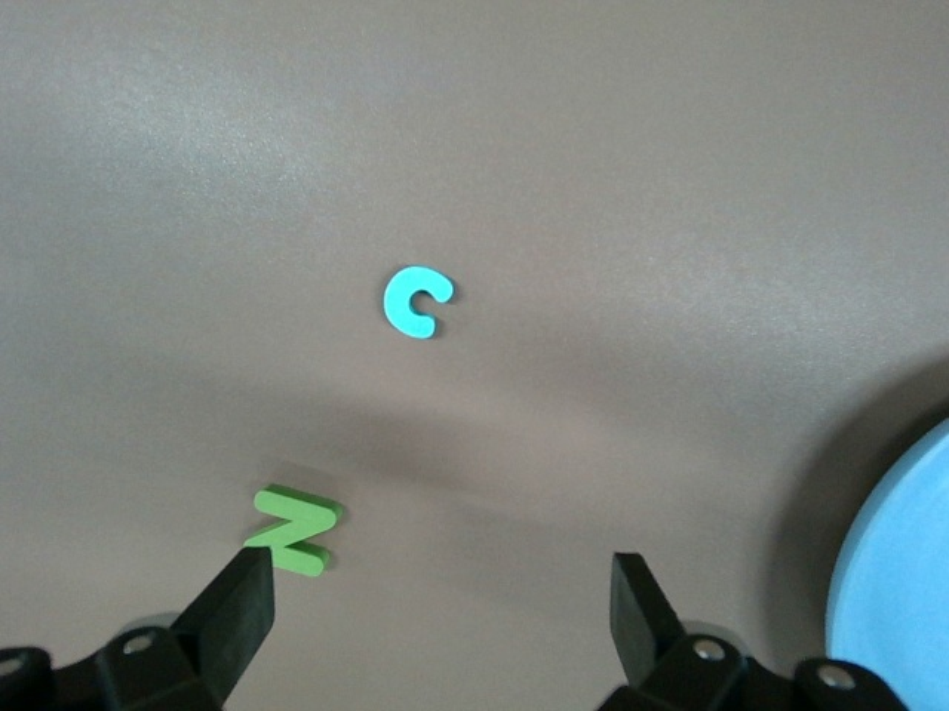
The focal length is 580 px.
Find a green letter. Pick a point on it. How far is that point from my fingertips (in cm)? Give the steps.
Where the fingertips would meet: pixel (443, 578), depth ≈ 16.4 cm
Green letter: pixel (295, 528), depth ≈ 21.8 cm
Forward = object depth - fingertip depth = 21.8 - 16.4 = 5.4 cm
Right of the fingertips ≈ -5.9 cm
Down from the fingertips ≈ 0.1 cm
Straight-line distance = √(forward² + right² + down²) = √(5.4² + (-5.9)² + 0.1²) = 8.0 cm
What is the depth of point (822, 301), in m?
0.211
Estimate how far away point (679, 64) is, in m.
0.196
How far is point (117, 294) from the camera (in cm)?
21.0
